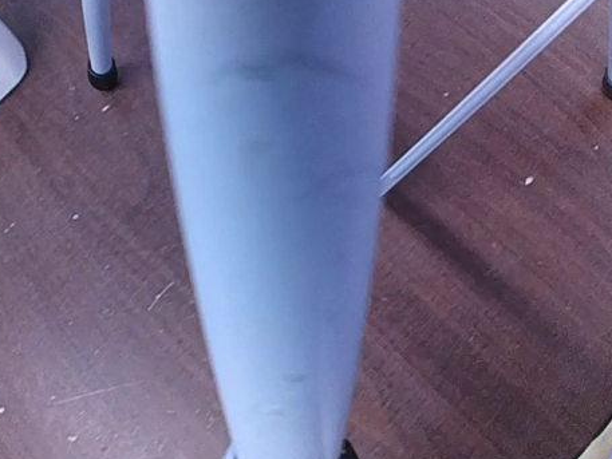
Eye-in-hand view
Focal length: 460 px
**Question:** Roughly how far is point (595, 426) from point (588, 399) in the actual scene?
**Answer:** 1.4 cm

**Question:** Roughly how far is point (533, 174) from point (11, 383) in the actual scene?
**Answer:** 30.2 cm

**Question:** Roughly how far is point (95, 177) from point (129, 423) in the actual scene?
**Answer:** 13.8 cm

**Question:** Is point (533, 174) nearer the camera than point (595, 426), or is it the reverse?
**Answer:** point (595, 426)

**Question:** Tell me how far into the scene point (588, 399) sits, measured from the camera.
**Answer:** 17.6 cm

